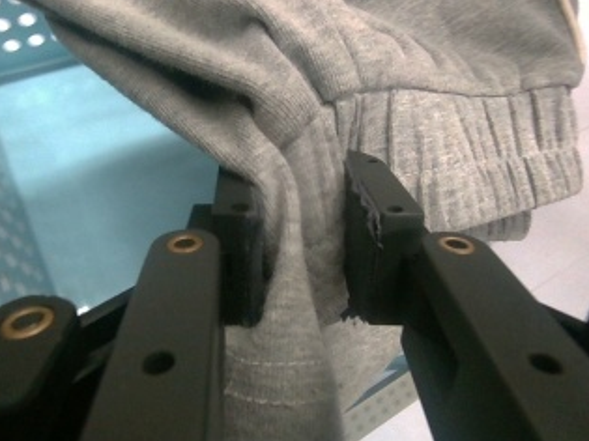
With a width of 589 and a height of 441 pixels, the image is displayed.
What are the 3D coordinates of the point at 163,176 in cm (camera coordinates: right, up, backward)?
(-8.6, 2.9, -26.0)

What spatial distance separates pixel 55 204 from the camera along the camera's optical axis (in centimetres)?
23.5

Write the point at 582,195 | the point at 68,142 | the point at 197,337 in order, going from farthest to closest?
the point at 582,195, the point at 68,142, the point at 197,337

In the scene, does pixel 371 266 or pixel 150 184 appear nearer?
pixel 371 266

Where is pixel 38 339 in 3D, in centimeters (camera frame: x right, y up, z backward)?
(-3.6, -1.7, -5.5)

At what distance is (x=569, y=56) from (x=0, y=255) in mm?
248

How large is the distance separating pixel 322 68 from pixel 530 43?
0.363 feet

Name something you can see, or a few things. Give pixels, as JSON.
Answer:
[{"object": "grey garment", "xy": [300, 241]}]

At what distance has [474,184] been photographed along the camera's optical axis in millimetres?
132

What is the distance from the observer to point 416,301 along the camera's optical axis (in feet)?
0.270

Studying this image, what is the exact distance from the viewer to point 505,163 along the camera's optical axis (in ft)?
0.470

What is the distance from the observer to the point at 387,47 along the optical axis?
12.4 cm

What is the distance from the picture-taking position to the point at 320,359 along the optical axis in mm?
90

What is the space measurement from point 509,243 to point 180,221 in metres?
0.245

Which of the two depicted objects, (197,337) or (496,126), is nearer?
(197,337)

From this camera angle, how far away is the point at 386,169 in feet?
0.339

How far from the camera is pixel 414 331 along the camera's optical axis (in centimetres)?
8.3

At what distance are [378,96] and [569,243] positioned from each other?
29.0 centimetres
